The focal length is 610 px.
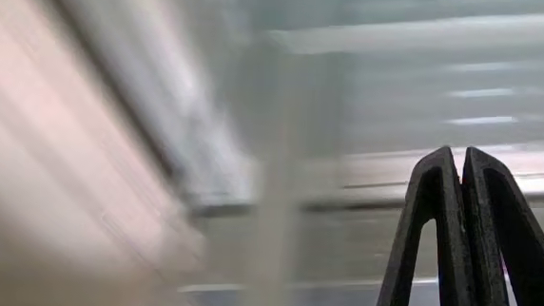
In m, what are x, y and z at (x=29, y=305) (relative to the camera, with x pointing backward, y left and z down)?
(-0.772, 0.267, 0.174)

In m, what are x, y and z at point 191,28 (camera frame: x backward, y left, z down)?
(-0.383, 0.043, -0.073)

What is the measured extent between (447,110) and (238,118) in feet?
0.49

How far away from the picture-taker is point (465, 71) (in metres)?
0.44

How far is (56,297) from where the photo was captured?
0.75 metres

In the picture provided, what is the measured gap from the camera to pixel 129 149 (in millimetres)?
501

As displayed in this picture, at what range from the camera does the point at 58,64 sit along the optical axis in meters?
0.43

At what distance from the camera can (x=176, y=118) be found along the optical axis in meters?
0.43

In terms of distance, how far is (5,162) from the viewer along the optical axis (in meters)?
0.54

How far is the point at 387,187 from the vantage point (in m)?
0.46

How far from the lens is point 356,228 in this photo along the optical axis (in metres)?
0.45

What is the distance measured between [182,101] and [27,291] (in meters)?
0.42

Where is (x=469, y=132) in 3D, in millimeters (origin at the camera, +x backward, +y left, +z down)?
(-440, -145, -17)

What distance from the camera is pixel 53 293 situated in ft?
2.42
